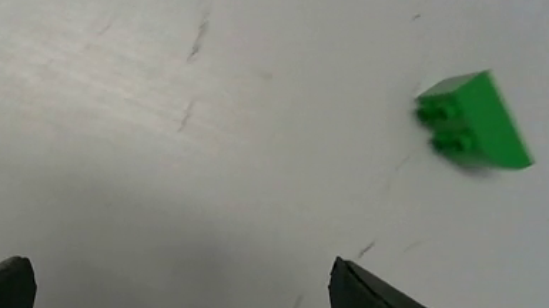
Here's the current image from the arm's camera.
camera-to-green lego distance: 241 millimetres
estimated width of the green lego: 38 millimetres
